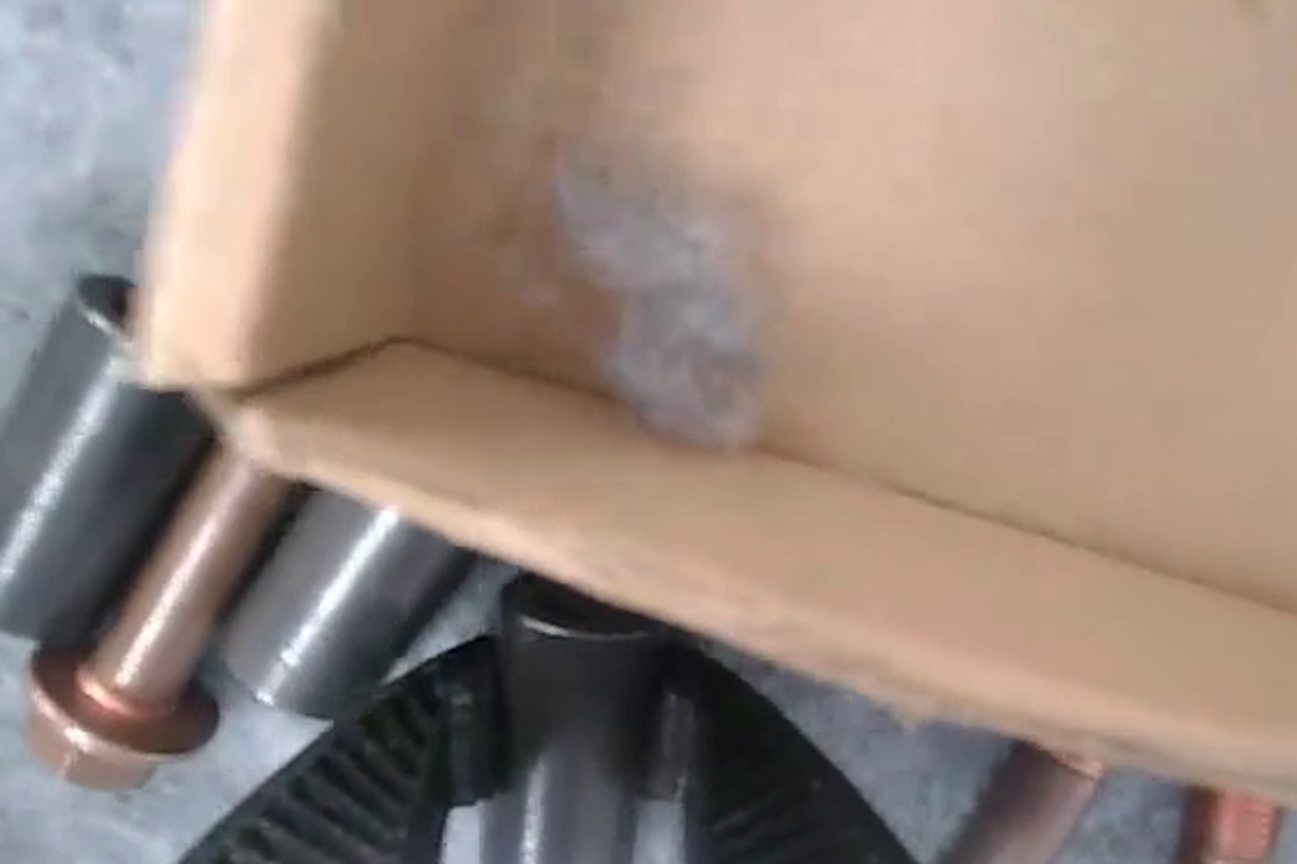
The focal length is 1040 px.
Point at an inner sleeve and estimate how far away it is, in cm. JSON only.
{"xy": [341, 603], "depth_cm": 11.6}
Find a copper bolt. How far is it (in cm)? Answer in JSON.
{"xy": [149, 635], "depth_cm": 12.1}
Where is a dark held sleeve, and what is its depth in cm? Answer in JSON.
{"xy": [547, 814], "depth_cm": 11.6}
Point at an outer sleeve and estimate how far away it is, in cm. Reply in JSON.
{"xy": [49, 487], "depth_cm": 11.3}
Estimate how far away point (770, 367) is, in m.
0.112
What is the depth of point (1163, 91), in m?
0.101
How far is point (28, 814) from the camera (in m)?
0.139
